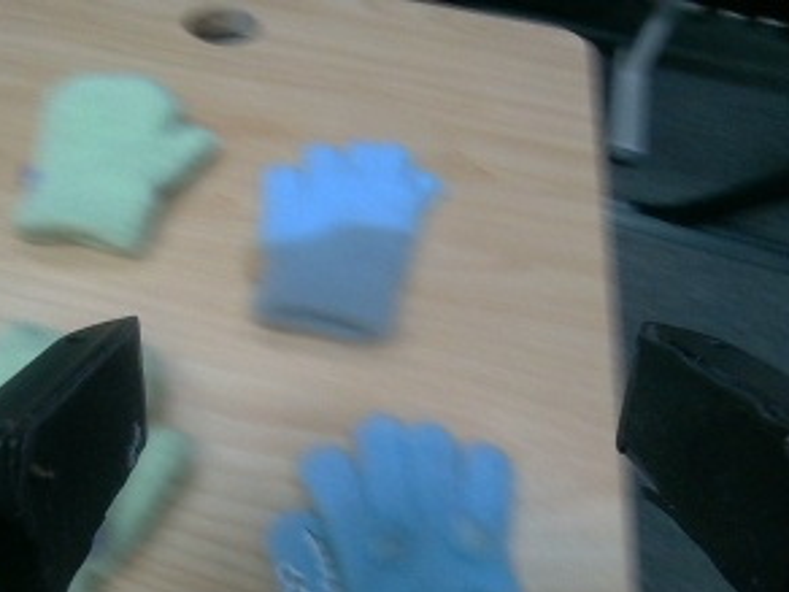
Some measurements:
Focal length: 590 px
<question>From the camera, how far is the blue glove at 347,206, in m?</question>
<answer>0.273 m.</answer>
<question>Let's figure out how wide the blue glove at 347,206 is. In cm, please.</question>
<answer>7.0 cm.</answer>
